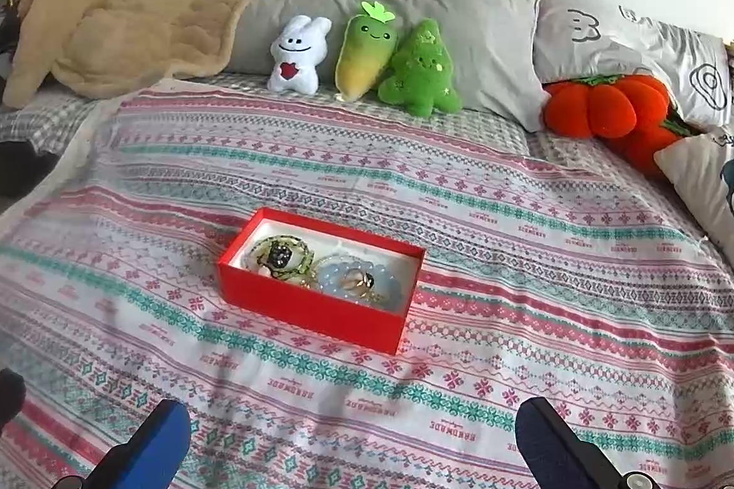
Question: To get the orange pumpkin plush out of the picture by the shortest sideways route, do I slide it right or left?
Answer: right

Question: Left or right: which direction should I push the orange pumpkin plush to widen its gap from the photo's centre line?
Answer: right

